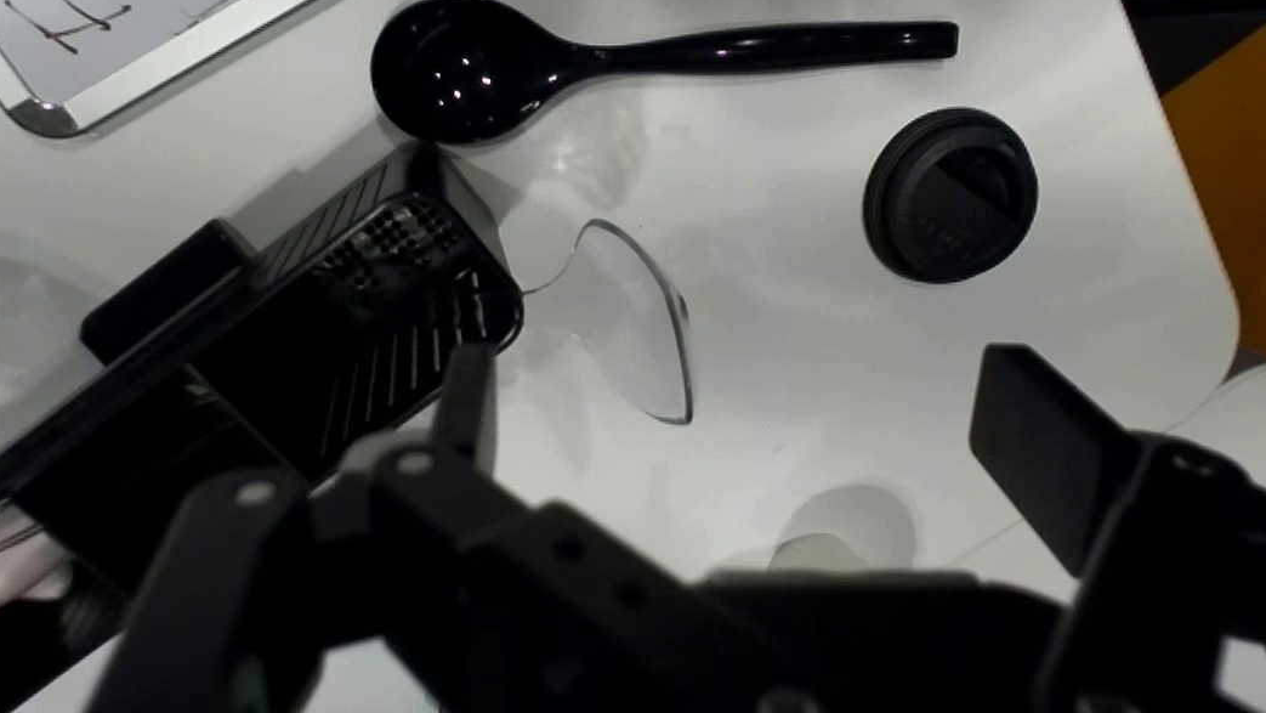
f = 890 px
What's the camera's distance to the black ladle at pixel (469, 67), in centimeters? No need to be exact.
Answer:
35 cm.
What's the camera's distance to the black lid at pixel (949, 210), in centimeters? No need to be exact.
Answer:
39 cm.
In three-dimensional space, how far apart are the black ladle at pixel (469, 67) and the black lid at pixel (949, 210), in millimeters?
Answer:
219 mm.
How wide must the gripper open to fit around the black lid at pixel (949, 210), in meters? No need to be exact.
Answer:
0.08 m.
